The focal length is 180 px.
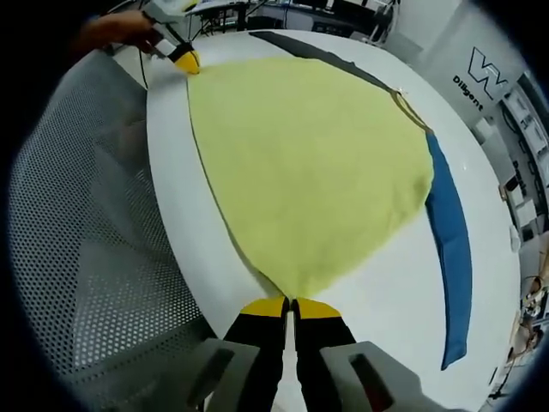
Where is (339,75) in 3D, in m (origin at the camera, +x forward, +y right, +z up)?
(0.270, 0.107, 0.279)

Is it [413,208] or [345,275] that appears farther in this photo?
[413,208]

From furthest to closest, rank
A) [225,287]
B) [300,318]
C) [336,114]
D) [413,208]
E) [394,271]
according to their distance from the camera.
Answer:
1. [336,114]
2. [413,208]
3. [394,271]
4. [225,287]
5. [300,318]

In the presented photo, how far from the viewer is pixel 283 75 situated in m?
0.24

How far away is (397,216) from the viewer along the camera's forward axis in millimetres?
177

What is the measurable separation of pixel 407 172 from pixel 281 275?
209 mm

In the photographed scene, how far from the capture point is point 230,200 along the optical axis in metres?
0.15

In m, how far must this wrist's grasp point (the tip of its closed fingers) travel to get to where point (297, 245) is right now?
0.04

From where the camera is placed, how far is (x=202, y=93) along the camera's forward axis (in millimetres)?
200

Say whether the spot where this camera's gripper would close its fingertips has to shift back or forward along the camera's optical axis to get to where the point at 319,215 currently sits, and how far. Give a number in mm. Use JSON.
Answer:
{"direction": "forward", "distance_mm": 33}

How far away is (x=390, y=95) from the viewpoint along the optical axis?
284mm

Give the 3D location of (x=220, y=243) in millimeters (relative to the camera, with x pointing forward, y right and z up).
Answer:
(142, -53, -23)

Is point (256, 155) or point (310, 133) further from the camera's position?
point (310, 133)

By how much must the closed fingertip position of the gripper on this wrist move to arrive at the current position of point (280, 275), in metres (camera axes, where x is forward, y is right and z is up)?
(0.011, -0.016, 0.007)

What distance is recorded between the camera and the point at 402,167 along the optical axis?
8.00 inches

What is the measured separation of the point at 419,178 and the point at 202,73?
39.2cm

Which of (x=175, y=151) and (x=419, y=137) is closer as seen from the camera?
(x=175, y=151)

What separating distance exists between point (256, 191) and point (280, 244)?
52mm

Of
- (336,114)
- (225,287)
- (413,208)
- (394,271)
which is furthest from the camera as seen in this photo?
(336,114)

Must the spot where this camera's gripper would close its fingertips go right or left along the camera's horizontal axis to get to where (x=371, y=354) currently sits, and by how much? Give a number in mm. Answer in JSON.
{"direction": "right", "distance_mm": 19}

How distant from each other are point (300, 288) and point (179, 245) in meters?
0.11

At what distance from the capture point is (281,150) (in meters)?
0.18

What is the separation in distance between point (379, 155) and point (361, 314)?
0.611ft

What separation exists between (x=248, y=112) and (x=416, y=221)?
0.818 feet

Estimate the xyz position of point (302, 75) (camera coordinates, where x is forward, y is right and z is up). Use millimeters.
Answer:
(246, 29, 242)

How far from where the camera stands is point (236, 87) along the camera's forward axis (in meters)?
0.21

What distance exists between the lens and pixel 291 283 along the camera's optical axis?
137mm
